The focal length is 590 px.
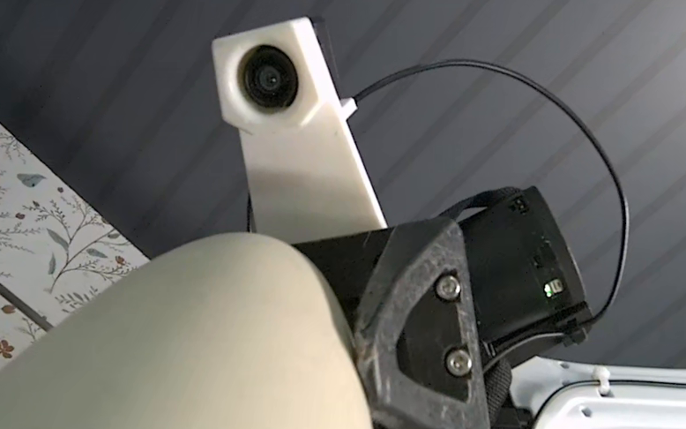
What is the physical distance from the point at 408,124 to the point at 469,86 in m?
0.07

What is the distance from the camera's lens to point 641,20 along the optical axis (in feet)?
1.88

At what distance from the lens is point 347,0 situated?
0.61 meters

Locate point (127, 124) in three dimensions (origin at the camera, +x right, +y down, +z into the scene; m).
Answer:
(-0.245, -0.096, 0.699)

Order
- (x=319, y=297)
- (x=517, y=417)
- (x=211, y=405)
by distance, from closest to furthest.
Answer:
(x=211, y=405), (x=319, y=297), (x=517, y=417)

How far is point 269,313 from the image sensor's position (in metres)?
0.11

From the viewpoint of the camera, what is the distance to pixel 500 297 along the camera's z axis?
0.26 meters

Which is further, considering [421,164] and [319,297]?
[421,164]

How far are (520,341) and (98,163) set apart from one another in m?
0.60

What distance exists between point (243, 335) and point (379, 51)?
0.56 m

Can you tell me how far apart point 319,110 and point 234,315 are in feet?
0.38

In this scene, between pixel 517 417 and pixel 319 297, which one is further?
pixel 517 417

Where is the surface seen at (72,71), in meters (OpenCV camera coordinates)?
(-0.301, -0.150, 0.688)

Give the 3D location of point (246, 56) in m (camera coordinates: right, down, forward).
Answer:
(-0.032, -0.050, 0.204)

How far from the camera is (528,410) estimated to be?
0.32 m

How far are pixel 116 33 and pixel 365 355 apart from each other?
630mm

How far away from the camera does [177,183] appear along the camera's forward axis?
0.71 m

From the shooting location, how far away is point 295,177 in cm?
21.3

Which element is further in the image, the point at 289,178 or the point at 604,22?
the point at 604,22

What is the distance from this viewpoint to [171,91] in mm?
677

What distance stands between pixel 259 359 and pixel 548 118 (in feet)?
1.93

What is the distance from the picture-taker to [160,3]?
2.116 feet

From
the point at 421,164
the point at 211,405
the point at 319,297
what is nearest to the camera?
the point at 211,405
